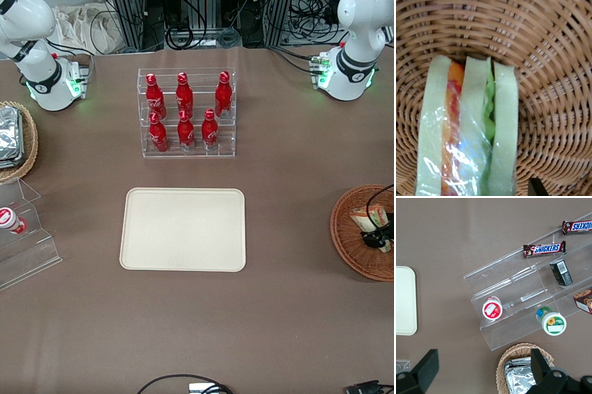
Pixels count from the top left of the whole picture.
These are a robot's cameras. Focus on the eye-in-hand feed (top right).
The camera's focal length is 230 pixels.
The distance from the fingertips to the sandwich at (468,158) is 2.5 inches.
